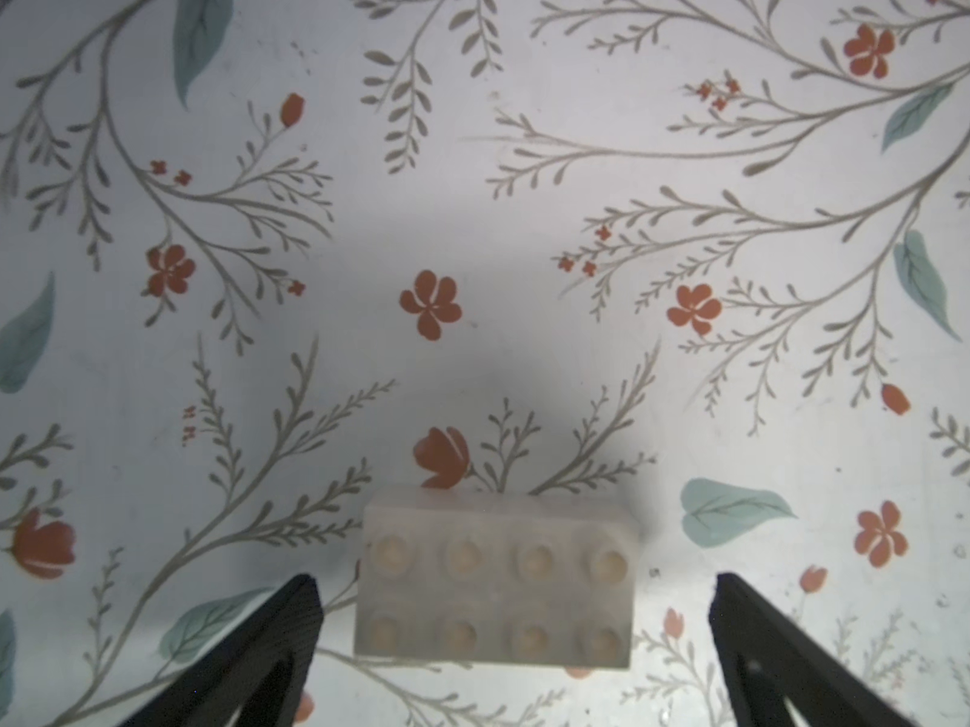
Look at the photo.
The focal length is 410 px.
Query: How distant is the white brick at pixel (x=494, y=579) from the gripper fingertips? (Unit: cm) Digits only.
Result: 0.7
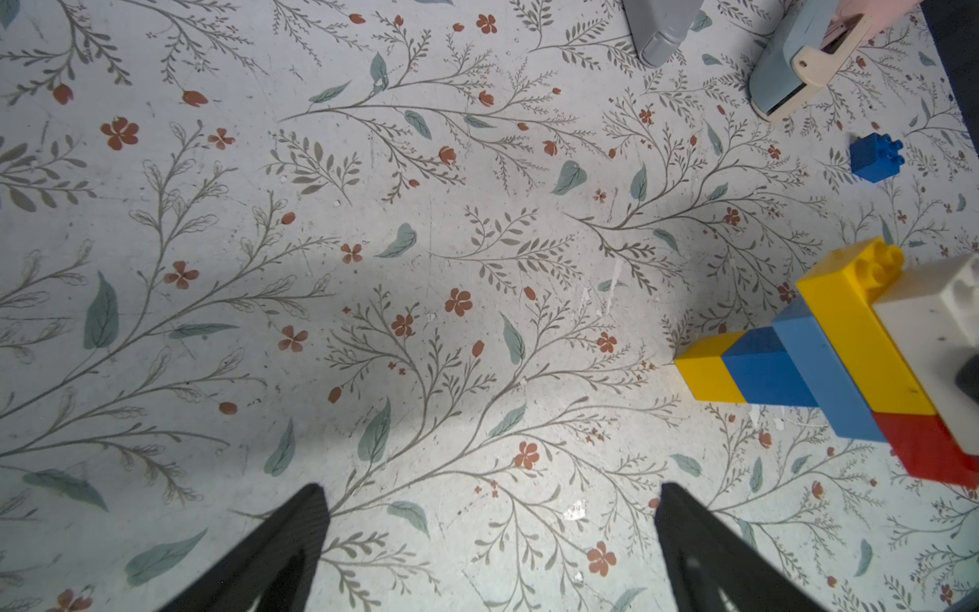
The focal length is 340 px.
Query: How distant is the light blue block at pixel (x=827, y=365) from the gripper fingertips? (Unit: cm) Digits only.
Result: 17.2
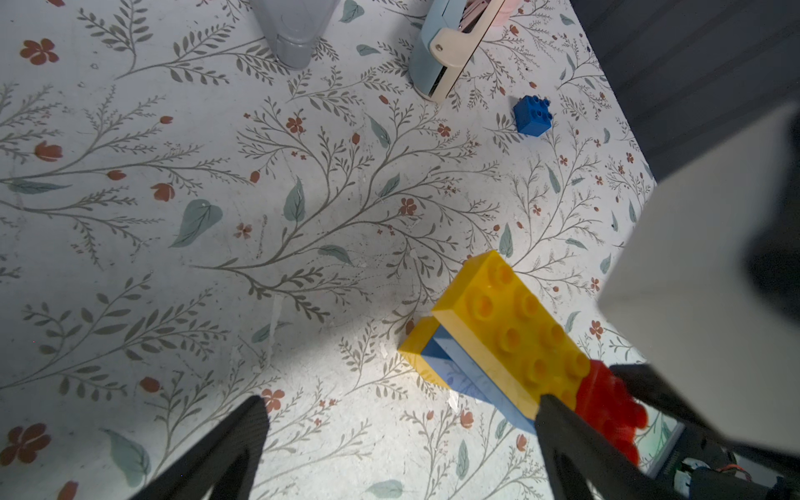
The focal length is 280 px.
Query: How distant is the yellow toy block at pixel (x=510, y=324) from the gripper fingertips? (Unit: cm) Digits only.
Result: 5.4
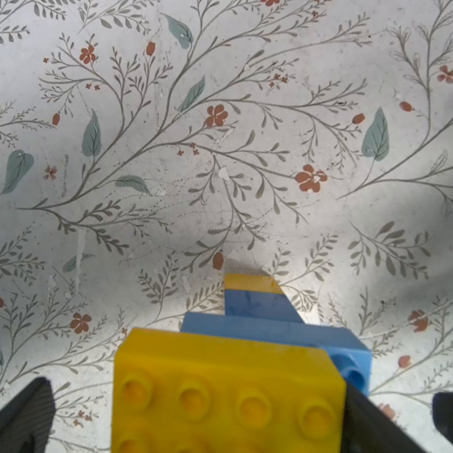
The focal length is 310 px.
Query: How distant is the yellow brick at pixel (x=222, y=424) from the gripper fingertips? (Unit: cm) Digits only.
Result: 1.8
